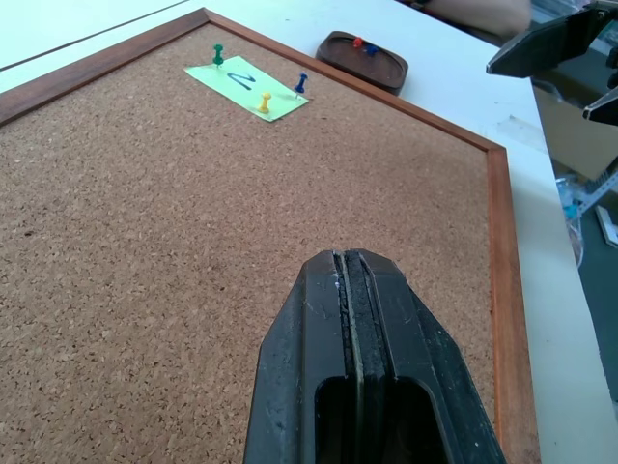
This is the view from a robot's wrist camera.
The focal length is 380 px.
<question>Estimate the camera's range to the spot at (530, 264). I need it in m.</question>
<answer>About 0.246 m</answer>
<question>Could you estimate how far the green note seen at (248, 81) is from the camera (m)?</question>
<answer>About 0.279 m</answer>
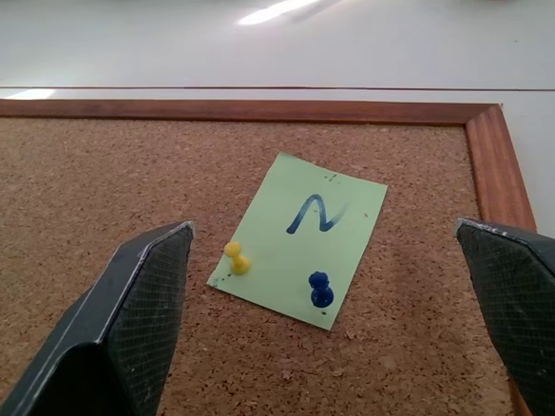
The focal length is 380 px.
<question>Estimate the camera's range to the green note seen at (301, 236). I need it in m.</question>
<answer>About 0.153 m</answer>
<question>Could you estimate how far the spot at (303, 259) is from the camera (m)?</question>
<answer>About 0.145 m</answer>
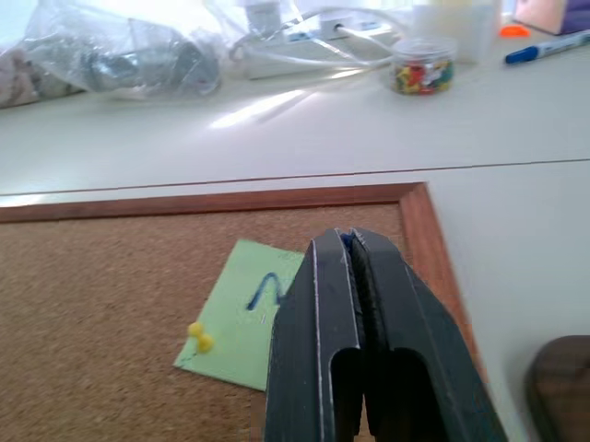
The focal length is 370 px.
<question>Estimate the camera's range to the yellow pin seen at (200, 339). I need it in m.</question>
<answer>About 0.153 m</answer>
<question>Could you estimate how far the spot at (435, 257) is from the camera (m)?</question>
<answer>About 0.172 m</answer>
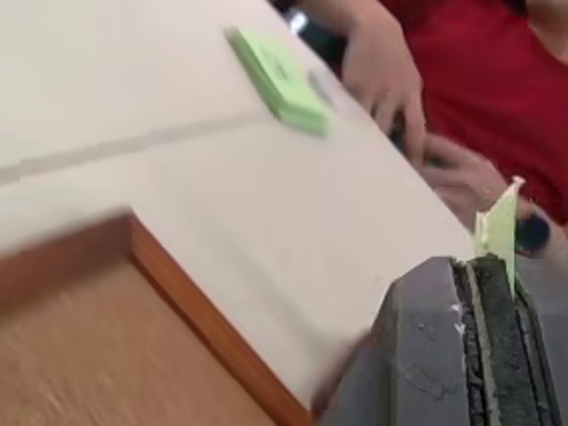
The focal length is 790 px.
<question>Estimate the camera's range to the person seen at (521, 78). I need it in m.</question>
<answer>About 0.964 m</answer>
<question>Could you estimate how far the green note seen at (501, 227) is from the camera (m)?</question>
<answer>About 0.102 m</answer>
